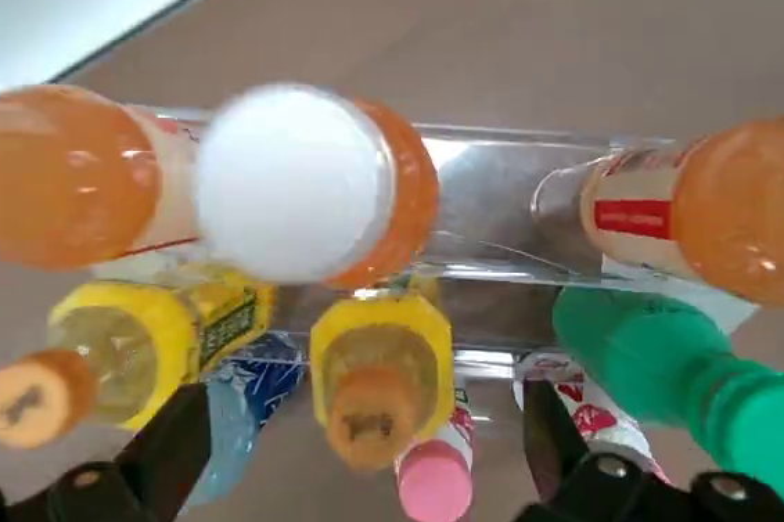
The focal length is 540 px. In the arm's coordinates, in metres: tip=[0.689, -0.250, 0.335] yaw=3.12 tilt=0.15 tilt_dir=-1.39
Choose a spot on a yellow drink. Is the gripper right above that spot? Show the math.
Yellow drink: pixel (376, 381)
Where the gripper would land: (380, 352)
Gap right in the picture: about 0.000 m
Gap up in the picture: about -0.005 m
Picture right, in the arm's axes = (cos(yaw), sin(yaw)) = (cos(3.12), sin(3.12)) = (-1.000, 0.022)
Picture up, in the arm's axes = (-sin(yaw), cos(yaw)) = (-0.022, -1.000)
Move = gap right * picture right + gap up * picture up = 0.000 * (-1.000, 0.022) + (-0.005) * (-0.022, -1.000) = (0.000, 0.005) m
Target = tip + move = (0.689, -0.250) + (0.000, 0.005) = (0.689, -0.245) m
Distance to move = sqrt(0.000^2 + 0.005^2) = 0.005 m
Lined up (within 0.02 m)? 0.005 < 0.02, so yes
